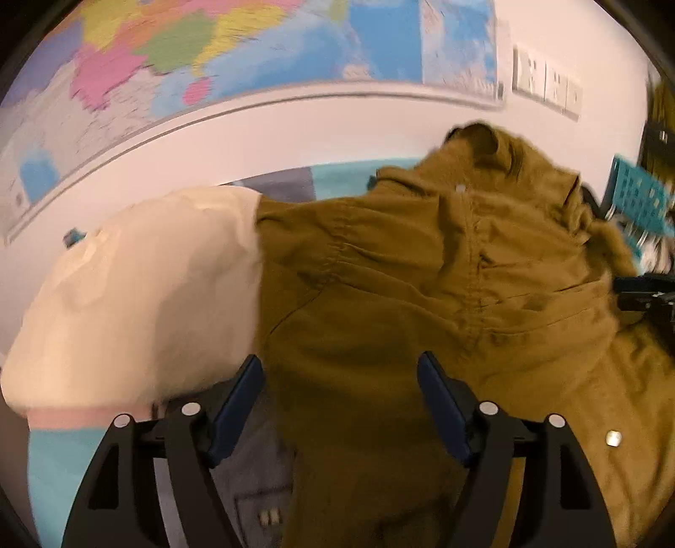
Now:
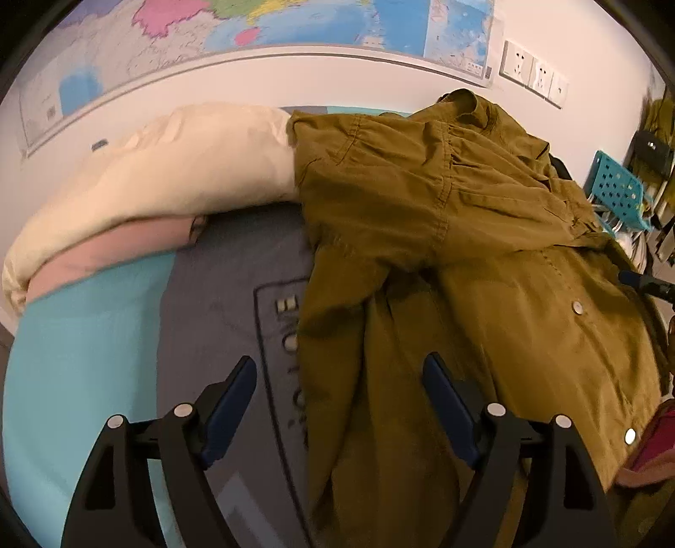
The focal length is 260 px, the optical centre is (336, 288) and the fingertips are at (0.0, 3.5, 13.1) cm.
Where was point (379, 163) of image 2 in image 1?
[378, 284]
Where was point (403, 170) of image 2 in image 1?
[411, 294]
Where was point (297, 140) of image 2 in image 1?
[264, 251]
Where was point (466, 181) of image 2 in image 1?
[499, 294]
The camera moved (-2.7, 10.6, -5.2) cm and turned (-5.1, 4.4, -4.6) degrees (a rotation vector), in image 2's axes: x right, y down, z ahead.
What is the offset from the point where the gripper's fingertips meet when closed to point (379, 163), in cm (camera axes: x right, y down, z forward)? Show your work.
Same point in image 1: (378, 284)
Lens distortion: too large to triangulate
Estimated depth: about 21.3 cm
Right of the camera: about 4.0 cm
Down from the camera: about -11.4 cm
From the fingertips = (right, down, depth) - fingertips = (4.0, -11.4, 21.3) - (0.0, 3.5, 13.1) = (4.0, -14.9, 8.2) cm
If I closed now, would that point be between the fingertips? no
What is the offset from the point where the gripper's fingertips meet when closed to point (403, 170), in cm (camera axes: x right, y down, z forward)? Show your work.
Same point in image 1: (411, 294)
Lens distortion: too large to triangulate
Estimated depth: about 20.5 cm
Right of the camera: about 5.9 cm
Down from the camera: about -10.4 cm
From the fingertips = (right, down, depth) - fingertips = (5.9, -10.4, 20.5) - (0.0, 3.5, 13.1) = (5.9, -13.9, 7.4) cm
If I closed now, would that point be between the fingertips? no
